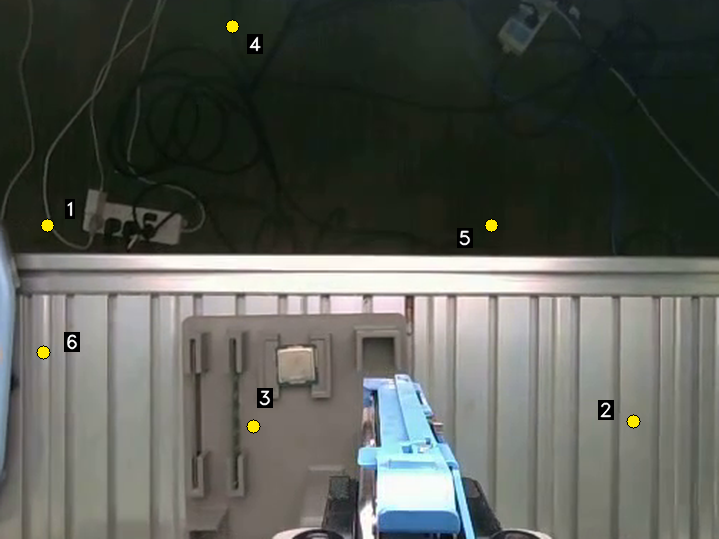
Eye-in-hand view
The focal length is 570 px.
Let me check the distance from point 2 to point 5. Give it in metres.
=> 0.88 metres
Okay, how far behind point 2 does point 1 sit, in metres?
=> My estimate is 0.84 metres.
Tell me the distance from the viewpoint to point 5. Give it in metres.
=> About 1.37 metres from the camera.
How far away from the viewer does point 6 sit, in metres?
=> Depth: 0.53 metres.
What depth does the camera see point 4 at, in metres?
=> 1.38 metres from the camera.
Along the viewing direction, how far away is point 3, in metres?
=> Roughly 0.52 metres.
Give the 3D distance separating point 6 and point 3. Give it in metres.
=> Best guess: 0.21 metres.
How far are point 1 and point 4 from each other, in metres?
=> Straight line: 0.65 metres.
